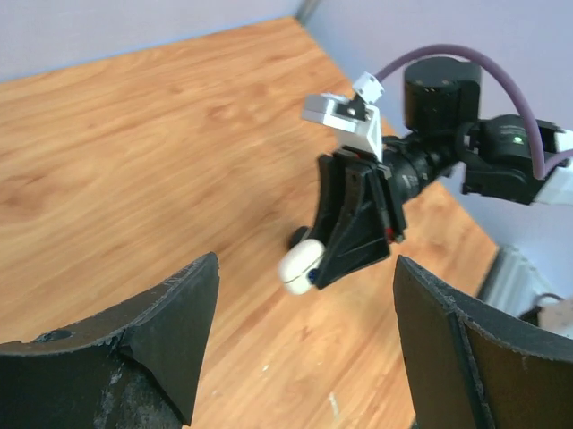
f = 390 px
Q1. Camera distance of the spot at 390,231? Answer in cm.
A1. Close to 36.5 centimeters.

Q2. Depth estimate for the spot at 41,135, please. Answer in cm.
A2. Depth: 49.9 centimeters.

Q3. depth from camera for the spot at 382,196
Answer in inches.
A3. The camera is 13.2 inches from the spot at 382,196.

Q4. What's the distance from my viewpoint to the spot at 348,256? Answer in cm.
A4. Its depth is about 35.7 centimeters.

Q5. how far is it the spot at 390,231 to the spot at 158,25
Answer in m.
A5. It comes to 0.505 meters.

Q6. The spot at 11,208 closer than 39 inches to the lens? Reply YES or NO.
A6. YES

